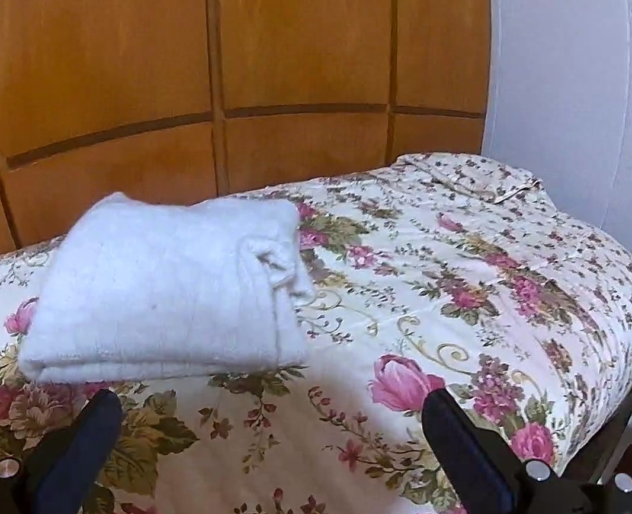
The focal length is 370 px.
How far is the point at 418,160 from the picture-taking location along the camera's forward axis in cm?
75.0

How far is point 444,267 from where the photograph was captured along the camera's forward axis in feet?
1.410

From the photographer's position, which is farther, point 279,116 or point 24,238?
point 279,116

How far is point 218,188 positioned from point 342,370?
47.0 centimetres

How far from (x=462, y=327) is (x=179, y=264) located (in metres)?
0.266

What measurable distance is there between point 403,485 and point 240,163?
1.907 feet

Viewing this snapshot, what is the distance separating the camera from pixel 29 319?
289 mm

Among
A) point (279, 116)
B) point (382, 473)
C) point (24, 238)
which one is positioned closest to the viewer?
point (382, 473)

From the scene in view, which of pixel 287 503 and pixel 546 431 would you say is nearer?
pixel 287 503

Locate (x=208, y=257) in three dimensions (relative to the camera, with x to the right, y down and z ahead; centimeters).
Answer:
(-9.2, 0.0, 30.5)

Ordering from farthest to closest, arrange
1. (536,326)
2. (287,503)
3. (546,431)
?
(536,326) > (546,431) > (287,503)

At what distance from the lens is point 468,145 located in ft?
3.079

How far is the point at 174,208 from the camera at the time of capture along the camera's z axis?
1.178 feet

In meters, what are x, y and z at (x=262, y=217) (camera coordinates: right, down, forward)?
(-0.051, -0.039, 0.350)

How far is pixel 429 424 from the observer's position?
0.101 meters

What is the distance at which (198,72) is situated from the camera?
1.724ft

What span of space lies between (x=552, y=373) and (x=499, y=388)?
75 millimetres

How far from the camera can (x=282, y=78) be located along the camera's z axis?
1.985 feet

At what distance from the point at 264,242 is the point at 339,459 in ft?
0.566

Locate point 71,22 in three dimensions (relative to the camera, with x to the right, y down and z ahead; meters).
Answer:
(-0.350, -0.375, 0.378)

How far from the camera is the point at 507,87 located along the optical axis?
84.5 cm

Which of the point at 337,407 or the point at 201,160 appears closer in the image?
the point at 337,407

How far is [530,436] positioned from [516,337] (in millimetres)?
111
